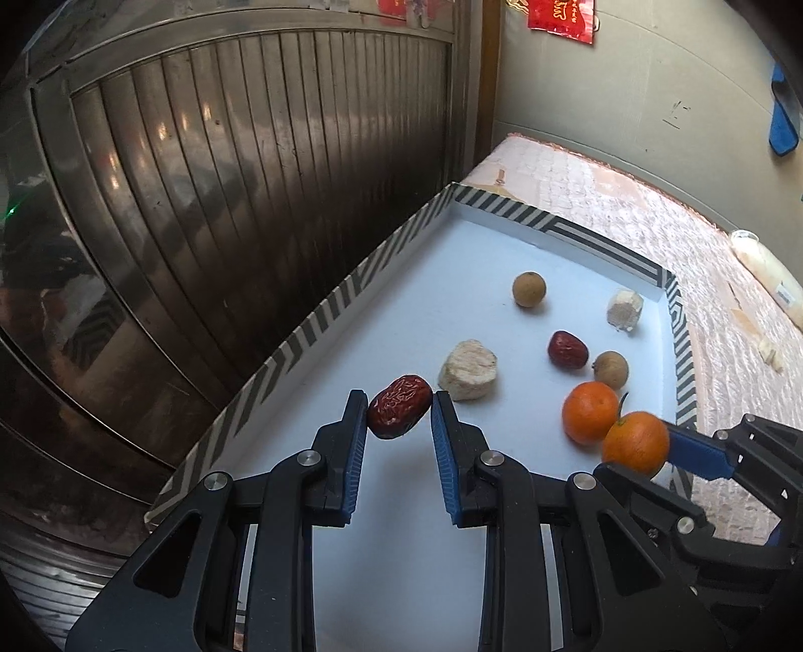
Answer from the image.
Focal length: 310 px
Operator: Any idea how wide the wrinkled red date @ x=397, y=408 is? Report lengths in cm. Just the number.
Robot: 1.8
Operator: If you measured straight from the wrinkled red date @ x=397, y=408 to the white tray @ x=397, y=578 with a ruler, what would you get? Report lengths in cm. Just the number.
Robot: 8.4
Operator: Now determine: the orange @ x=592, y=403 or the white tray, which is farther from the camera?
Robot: orange
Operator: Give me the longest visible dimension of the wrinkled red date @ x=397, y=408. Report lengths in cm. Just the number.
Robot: 2.8
